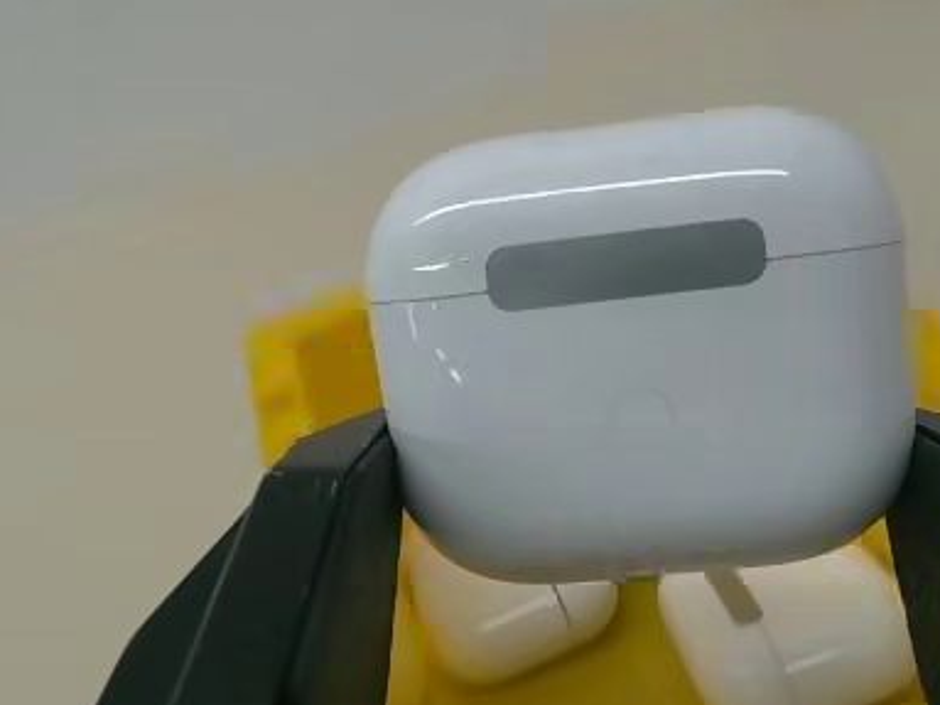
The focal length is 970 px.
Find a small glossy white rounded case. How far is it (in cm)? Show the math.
Position in the image: (641, 350)
Opposite edges: (381, 377), (903, 319)
Apparent size = sqrt((903 - 381)**2 + (377 - 319)**2) = 525 px
True size ~ 4.8 cm
Depth = focal length * true size / apparent size = 970 * 4.8 / 525 = 8.9 cm
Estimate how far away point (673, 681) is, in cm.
19.0
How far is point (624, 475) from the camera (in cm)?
8.9
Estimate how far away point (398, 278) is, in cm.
8.7
